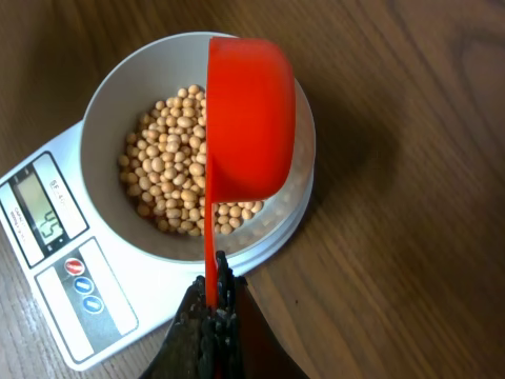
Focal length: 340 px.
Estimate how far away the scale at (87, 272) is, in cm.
24.5
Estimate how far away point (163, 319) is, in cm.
21.8
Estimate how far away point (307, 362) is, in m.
0.22
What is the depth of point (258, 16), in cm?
26.9
